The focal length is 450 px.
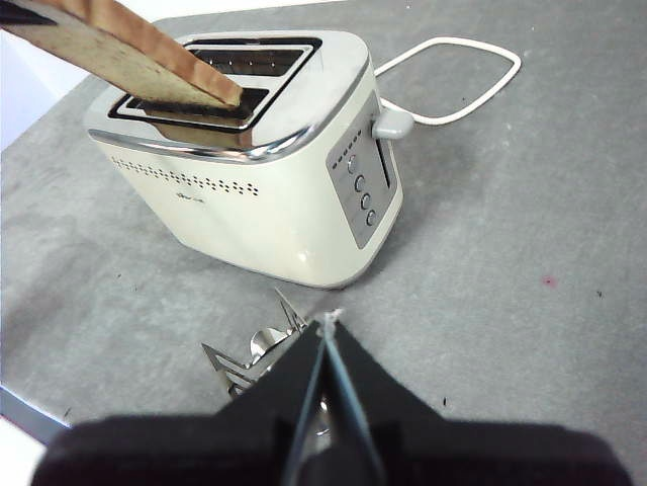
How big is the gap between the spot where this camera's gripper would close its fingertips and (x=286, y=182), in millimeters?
195

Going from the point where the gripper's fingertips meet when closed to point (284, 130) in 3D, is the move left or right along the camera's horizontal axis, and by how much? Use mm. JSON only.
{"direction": "left", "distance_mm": 31}

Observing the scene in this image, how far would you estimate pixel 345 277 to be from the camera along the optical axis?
40.4 cm

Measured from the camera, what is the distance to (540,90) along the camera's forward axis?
0.525 metres

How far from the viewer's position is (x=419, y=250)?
43.5 centimetres

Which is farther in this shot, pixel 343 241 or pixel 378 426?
pixel 343 241

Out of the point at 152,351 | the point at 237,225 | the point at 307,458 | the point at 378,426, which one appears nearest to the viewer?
the point at 378,426

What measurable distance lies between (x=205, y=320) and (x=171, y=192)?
5.33 inches

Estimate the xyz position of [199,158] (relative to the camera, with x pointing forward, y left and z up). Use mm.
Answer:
(324, 94, 59)

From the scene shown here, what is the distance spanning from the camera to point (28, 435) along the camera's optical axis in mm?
430

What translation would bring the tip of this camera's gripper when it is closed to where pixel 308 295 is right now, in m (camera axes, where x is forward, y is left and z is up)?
(0.305, 0.022, -0.026)

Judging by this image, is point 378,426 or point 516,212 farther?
point 516,212

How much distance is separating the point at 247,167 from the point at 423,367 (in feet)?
0.675

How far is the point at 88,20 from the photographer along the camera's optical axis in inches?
8.58

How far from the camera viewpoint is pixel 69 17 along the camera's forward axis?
0.220 metres

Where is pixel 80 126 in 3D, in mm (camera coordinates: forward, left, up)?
(808, 443, 203)

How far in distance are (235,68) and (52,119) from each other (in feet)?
2.066

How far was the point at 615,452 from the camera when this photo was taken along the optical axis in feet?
0.958

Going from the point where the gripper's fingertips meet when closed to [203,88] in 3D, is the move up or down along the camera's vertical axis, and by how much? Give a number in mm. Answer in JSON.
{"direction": "up", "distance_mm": 122}

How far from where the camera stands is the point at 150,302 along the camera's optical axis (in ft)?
1.616

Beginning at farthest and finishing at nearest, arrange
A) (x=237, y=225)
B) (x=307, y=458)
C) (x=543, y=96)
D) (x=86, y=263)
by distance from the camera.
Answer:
(x=86, y=263) > (x=543, y=96) > (x=237, y=225) > (x=307, y=458)

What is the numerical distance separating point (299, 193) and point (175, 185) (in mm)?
122

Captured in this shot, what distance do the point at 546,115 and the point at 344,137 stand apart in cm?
28.7

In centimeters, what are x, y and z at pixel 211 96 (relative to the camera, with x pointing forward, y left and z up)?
(30.5, 8.0, 9.6)

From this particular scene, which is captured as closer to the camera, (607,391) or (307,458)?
(307,458)

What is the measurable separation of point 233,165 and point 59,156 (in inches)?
23.42

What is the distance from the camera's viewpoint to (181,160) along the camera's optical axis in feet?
1.112
